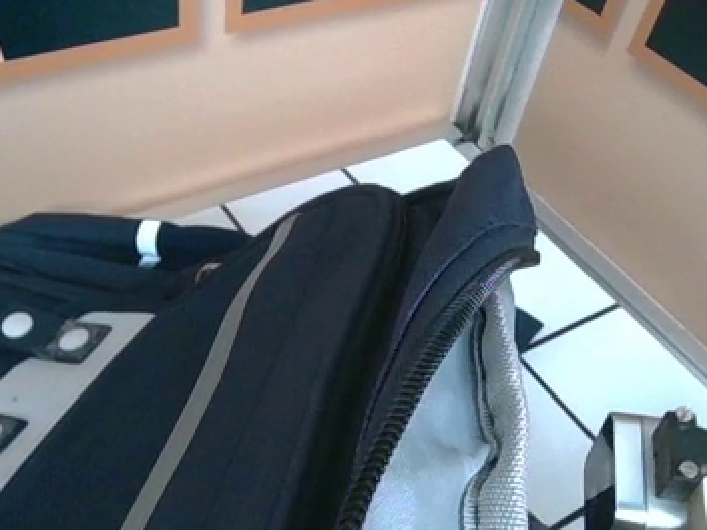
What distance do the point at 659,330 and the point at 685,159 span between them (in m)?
0.119

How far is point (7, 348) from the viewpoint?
0.390m

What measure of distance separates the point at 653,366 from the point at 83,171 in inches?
15.03

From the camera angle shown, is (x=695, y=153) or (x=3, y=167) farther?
(x=695, y=153)

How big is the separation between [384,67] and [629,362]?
0.280 meters

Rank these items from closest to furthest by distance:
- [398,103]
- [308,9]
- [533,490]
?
[533,490], [308,9], [398,103]

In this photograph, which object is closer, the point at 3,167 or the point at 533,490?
the point at 533,490

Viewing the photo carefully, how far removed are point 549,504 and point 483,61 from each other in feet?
1.244

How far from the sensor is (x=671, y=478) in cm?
23.2

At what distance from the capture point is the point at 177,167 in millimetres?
552

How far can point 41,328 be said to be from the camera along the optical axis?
15.85 inches

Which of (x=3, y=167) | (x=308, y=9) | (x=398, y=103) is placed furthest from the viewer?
(x=398, y=103)

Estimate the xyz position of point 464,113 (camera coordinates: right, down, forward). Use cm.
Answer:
(9.4, -12.7, 69.3)

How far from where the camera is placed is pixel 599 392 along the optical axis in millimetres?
479

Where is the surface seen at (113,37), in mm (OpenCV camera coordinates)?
(-139, -131, 466)

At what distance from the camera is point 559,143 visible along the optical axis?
0.651 meters

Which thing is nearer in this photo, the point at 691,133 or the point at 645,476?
the point at 645,476

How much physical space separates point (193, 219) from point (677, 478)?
0.378 meters

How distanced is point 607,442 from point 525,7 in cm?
43.9

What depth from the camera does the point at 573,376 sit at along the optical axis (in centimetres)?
48.5

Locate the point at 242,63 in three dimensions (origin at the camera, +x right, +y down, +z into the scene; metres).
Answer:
(-0.074, -0.131, 0.531)

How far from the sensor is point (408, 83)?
2.097 ft

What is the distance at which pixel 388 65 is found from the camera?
0.612 metres
